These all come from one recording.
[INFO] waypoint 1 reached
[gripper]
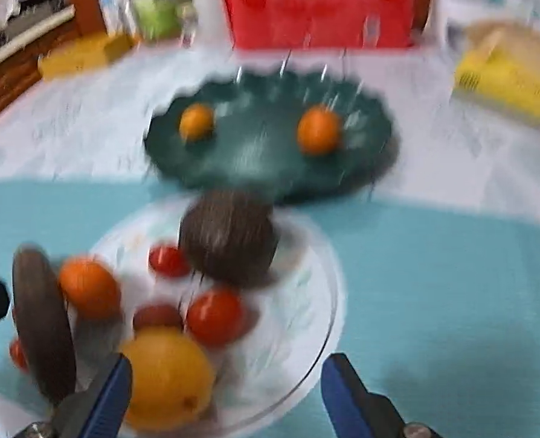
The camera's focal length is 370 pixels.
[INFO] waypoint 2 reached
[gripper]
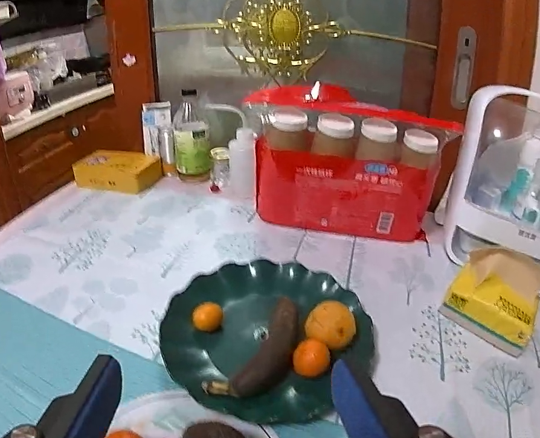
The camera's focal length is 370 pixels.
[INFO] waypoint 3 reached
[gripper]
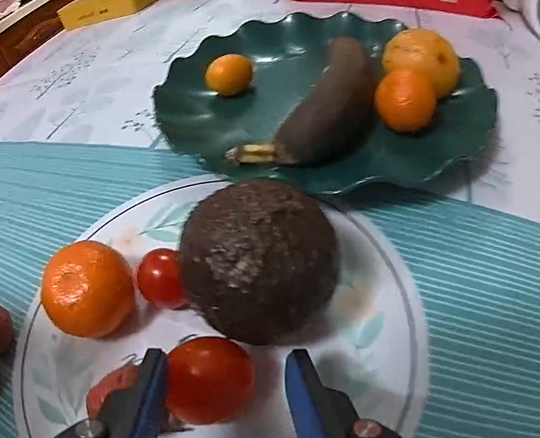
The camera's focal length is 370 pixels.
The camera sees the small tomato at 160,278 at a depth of 15.0 cm.
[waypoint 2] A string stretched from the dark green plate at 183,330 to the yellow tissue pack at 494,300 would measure 38.8 cm.
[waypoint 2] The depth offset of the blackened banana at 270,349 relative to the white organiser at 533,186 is -14.1 cm.
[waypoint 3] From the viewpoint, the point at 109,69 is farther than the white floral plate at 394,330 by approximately 21.7 cm.
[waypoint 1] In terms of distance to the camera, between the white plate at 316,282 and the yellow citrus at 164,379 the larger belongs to the white plate.
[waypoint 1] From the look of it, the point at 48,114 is 50.0 cm from the camera.
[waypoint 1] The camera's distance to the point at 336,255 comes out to 25.3 cm.
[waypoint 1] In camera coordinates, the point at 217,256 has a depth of 20.9 cm.
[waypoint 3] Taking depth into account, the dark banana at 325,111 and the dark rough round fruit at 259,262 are 11.4 cm apart.
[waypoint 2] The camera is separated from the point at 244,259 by 53.9 cm.
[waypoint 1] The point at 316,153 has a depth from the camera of 31.6 cm.
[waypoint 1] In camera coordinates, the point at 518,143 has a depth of 34.0 cm.
